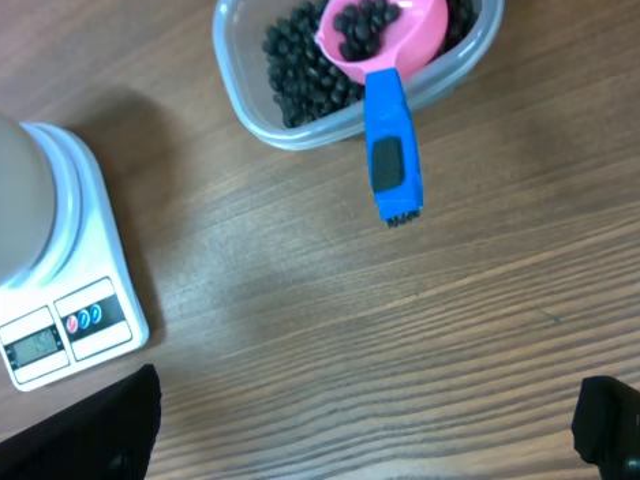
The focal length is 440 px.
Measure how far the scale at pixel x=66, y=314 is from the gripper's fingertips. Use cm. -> roughly 37.4cm
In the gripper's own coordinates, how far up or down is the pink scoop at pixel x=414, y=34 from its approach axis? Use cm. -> Go 7.0cm up.
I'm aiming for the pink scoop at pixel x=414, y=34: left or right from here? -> Easy: right.
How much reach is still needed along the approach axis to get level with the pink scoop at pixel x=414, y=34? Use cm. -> The pink scoop at pixel x=414, y=34: 17.6cm.
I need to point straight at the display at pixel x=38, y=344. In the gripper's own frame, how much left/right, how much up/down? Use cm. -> It's 29.0cm to the left and 17.2cm down.
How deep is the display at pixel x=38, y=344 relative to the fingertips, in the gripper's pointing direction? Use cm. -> 22.9cm from the fingertips.
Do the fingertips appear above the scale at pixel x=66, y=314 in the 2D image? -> No.
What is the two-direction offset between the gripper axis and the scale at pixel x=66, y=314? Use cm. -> The gripper should go 25.9cm to the left and 14.2cm down.
